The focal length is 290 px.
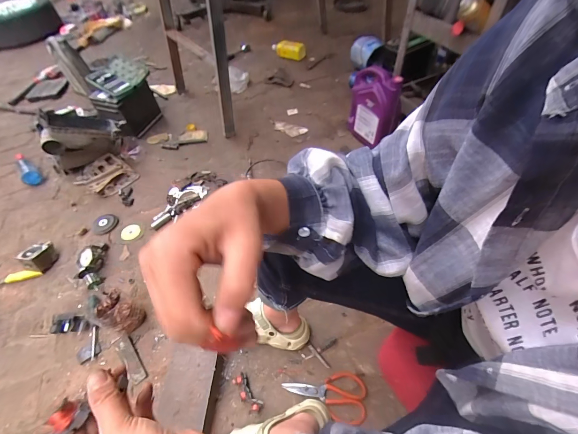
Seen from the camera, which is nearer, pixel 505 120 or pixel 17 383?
pixel 505 120

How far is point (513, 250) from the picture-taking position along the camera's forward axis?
0.21 metres

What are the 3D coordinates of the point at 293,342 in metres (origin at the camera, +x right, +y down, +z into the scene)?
(0.011, 0.322, 0.733)

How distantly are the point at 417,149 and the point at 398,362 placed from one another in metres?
0.49

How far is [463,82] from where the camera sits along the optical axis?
23.8 cm

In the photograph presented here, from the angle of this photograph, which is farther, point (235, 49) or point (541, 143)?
point (235, 49)

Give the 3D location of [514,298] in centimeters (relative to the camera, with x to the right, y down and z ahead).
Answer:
(20.7, 7.5, 26.2)

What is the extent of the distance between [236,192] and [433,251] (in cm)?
21.2

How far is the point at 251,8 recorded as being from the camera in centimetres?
149.9

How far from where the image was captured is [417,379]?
1.809ft

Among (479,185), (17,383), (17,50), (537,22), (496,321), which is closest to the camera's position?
(537,22)

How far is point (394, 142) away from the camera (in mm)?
301

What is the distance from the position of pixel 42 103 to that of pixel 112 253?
928 millimetres

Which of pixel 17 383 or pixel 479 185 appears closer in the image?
pixel 479 185

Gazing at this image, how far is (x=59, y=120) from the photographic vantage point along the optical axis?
38.99 inches

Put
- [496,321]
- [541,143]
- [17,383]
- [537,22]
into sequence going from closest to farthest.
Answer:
1. [541,143]
2. [537,22]
3. [496,321]
4. [17,383]

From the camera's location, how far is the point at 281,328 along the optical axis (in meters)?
0.72

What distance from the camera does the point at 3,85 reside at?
4.615 feet

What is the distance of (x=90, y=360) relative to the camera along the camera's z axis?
74.4 centimetres

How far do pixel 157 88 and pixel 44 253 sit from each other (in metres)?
0.82

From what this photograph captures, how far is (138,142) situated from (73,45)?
0.85 m

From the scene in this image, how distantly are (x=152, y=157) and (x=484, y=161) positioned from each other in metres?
1.16

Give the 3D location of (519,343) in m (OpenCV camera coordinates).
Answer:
(0.199, 0.109, 0.246)
